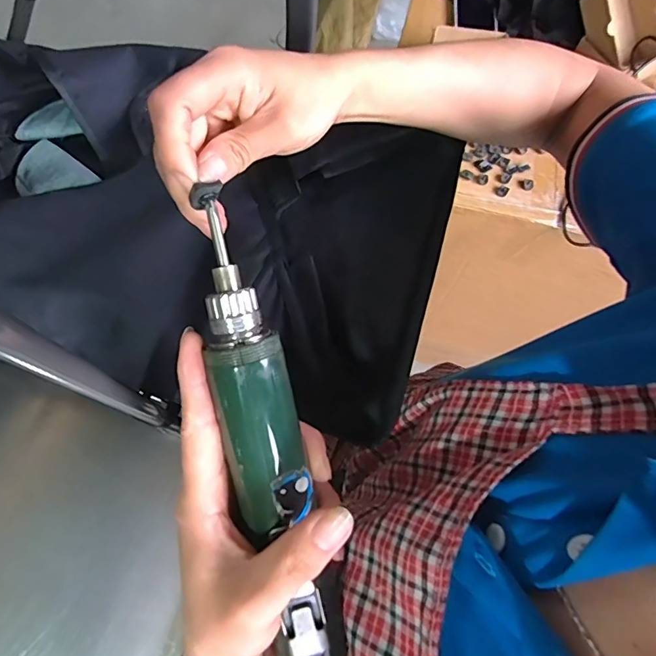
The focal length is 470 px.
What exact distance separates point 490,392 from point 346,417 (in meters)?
0.103

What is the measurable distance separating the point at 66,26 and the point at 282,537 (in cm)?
281.4

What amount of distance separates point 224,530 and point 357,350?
164mm

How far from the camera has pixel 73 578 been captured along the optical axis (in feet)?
2.134

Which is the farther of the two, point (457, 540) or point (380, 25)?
point (380, 25)

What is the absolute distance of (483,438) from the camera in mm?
273

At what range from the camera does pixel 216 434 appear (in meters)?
0.235

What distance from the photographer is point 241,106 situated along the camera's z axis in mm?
232

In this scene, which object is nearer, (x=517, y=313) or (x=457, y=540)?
(x=457, y=540)

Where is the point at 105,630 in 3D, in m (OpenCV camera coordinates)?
(-0.297, 0.399, 0.641)

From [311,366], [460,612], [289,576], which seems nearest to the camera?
[289,576]

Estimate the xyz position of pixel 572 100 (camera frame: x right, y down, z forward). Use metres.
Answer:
(0.175, -0.164, 0.334)

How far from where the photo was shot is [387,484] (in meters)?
0.327

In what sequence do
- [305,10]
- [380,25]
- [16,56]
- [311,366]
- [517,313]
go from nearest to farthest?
[311,366], [305,10], [16,56], [517,313], [380,25]

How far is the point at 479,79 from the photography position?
0.313 m

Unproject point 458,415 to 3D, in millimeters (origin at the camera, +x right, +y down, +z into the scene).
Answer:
(79, 53, 295)

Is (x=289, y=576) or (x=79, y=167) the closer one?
(x=289, y=576)

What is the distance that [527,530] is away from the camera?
0.219 m

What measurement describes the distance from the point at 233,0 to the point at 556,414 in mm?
2347

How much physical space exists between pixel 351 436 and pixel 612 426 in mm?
167

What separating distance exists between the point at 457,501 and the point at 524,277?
0.704 meters

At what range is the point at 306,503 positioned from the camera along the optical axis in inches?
9.48

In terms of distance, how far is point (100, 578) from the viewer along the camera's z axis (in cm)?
66.2
